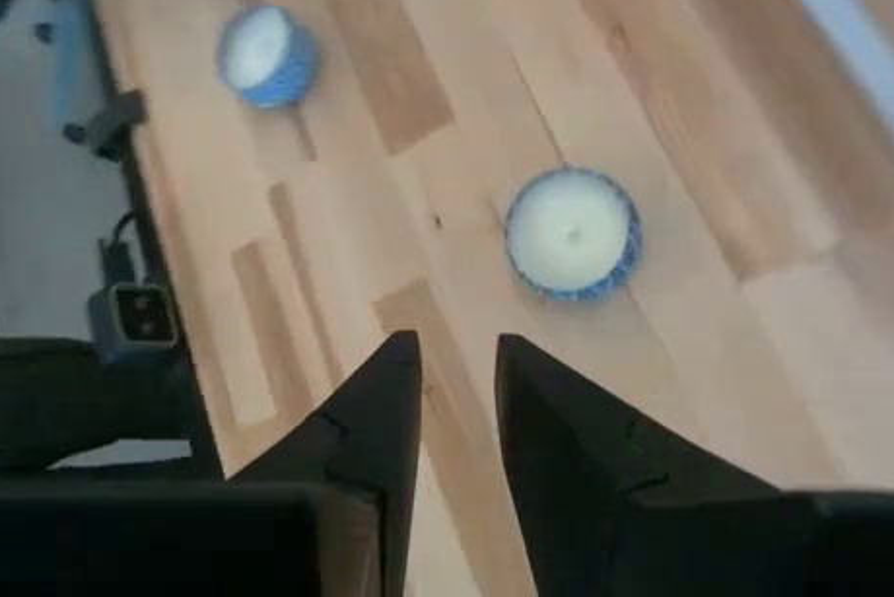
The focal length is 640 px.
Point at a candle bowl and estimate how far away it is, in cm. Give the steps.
Location: (572, 232)
Endpoints: (506, 233), (640, 233)
Span in the image = 640 − 506 = 134 px
Real span ≈ 6.0 cm
Distance from the camera = focal length × real span ÷ span in the image = 640 × 6.0 ÷ 134 = 28.7 cm
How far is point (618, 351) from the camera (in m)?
0.303
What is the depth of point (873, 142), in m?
0.266
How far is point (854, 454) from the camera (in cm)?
25.7
